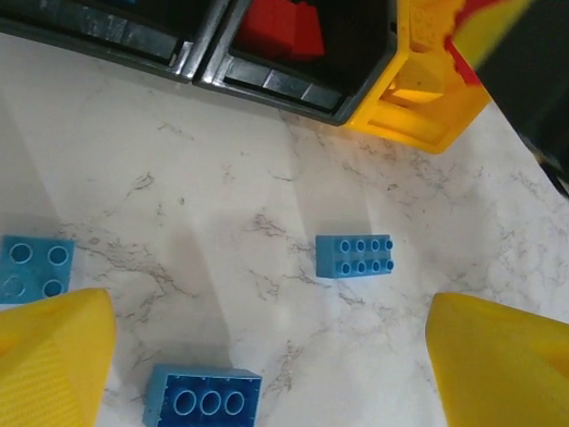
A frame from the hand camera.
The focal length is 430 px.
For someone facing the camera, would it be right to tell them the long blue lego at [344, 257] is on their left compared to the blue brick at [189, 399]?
Yes.
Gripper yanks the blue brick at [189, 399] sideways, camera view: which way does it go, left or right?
Right.
